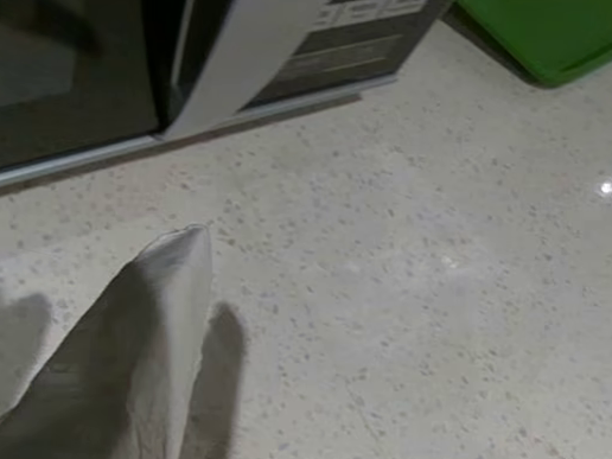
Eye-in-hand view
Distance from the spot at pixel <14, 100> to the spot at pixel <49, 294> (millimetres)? distance from the spot at pixel <49, 294> to the spot at pixel <14, 100> is roughly 76 millimetres
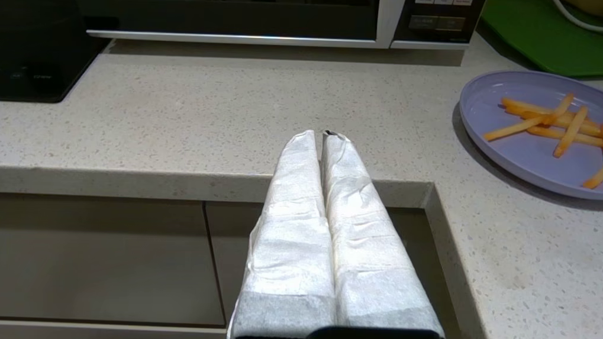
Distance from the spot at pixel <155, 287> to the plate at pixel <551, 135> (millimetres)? distance from the plate at pixel <551, 135> to the spot at pixel <155, 287> is roughly 518 millimetres
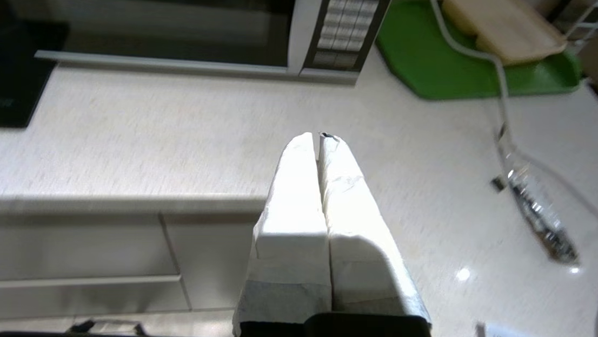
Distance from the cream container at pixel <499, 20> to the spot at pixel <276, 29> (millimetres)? distance from the spot at pixel <276, 29> to the cream container at pixel <499, 20> is roughly 537 millimetres
